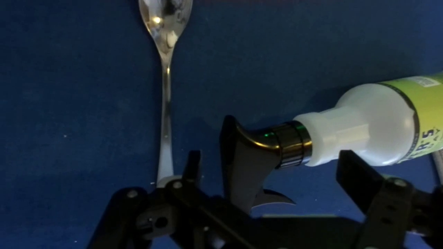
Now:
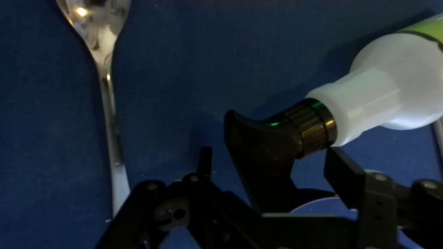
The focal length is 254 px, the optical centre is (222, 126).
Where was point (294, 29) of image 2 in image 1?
[311, 44]
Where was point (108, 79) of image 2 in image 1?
[167, 73]
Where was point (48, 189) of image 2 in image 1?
[113, 151]
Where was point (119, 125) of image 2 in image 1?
[170, 107]
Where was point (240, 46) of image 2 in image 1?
[267, 54]
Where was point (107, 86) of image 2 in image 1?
[166, 79]
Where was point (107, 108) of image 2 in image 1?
[163, 93]
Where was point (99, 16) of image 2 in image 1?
[168, 23]
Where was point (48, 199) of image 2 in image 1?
[112, 158]
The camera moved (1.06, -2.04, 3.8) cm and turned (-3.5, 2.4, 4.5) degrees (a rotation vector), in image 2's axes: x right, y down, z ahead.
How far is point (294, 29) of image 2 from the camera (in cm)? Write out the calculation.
Same point in image 1: (311, 44)
Lens distortion: small
With the camera's turn undone = (311, 44) rotated by (3.5, -2.4, -4.5) degrees = (294, 21)
Parallax in y = 21 − 29 = -8 px, too small to triangulate
Depth by eye ≈ 17.2 cm
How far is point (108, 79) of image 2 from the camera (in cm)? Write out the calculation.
Same point in image 1: (167, 73)
Lens distortion: small
With the camera's turn undone = (167, 73) rotated by (3.5, -2.4, -4.5) degrees = (150, 61)
Parallax in x = 150 − 108 = 42 px
Pixels from centre = 150 − 222 = -72 px
Depth = (focal length × move right − pixels from centre × move ahead) ÷ parallax = (254 × 1.06 − (-72) × 3.8) ÷ 42 = (269.24 − (-273.6)) ÷ 42 = 542.84 ÷ 42 = 12.9 cm
